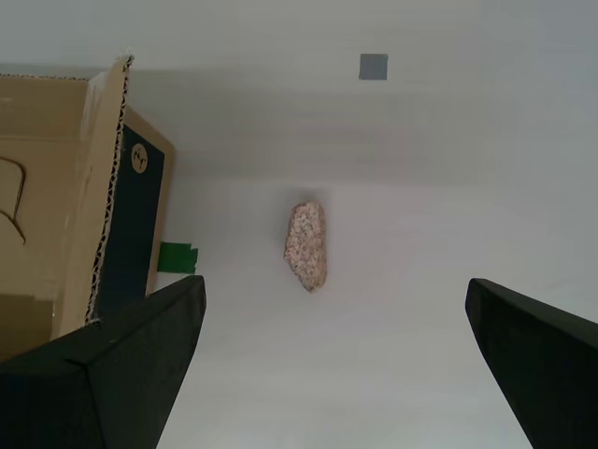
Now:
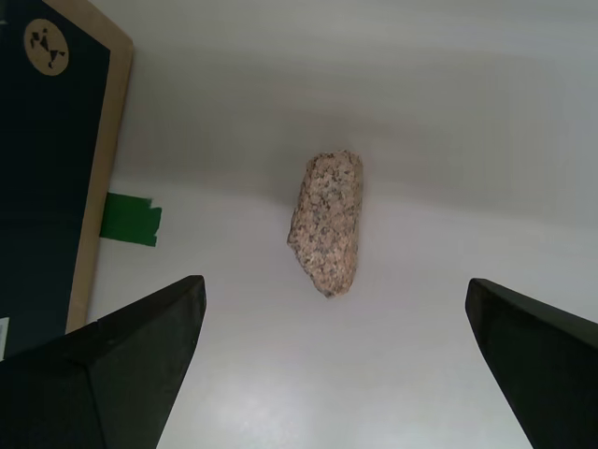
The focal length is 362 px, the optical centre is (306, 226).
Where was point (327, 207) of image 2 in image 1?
[305, 234]
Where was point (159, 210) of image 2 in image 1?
[196, 250]
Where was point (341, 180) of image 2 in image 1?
[311, 217]
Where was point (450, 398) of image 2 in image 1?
[397, 351]
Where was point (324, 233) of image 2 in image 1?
[304, 249]
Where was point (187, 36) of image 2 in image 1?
[208, 140]
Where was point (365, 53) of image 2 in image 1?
[319, 143]
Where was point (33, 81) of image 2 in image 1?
[133, 177]
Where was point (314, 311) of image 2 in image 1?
[303, 304]
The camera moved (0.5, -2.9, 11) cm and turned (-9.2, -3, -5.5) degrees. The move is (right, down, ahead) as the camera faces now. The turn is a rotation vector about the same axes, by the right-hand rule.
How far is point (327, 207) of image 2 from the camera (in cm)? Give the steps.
Match in image 1: (305, 234)
Lens distortion: small
Corrected for the turn = (305, 234) rotated by (9.2, 3, 5.5) degrees = (326, 176)
Shift in y = 176 - 207 = -31 px
Pixels from centre = 176 - 226 = -50 px
Depth = (focal length × move down - pixels from centre × move ahead) / shift = (362 × (-2.9) - (-50) × 11) / (-31) = (-1049.8 - (-550)) / (-31) = -499.8 / (-31) = 16.1 cm
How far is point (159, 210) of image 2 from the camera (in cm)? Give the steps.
Match in image 1: (196, 250)
Lens distortion: small
Corrected for the turn = (196, 250) rotated by (9.2, 3, 5.5) degrees = (217, 182)
Shift in x = 217 - 159 = 58 px
Pixels from centre = 217 - 306 = -89 px
Depth = (focal length × move right - pixels from centre × move ahead) / shift = (362 × 0.5 - (-89) × 11) / 58 = (181 - (-979)) / 58 = 1160 / 58 = 20.0 cm
